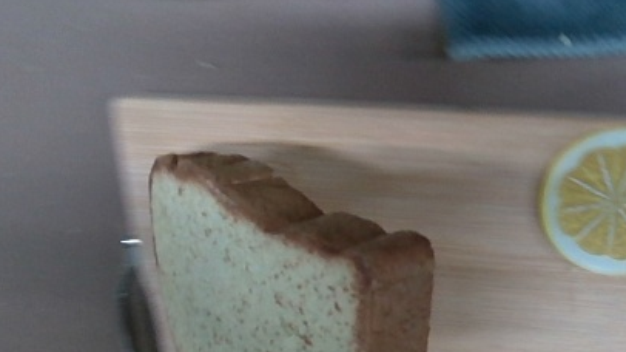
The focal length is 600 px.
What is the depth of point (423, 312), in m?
0.16
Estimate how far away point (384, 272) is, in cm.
14.0
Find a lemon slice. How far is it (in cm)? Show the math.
Position in the image: (619, 198)
Opposite edges: (619, 130), (619, 274)
Apparent size = 274 - 130 = 144 px
True size ≈ 5.8 cm
Distance from the camera = focal length * true size / apparent size = 600 * 5.8 / 144 = 24.2 cm
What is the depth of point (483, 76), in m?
0.23
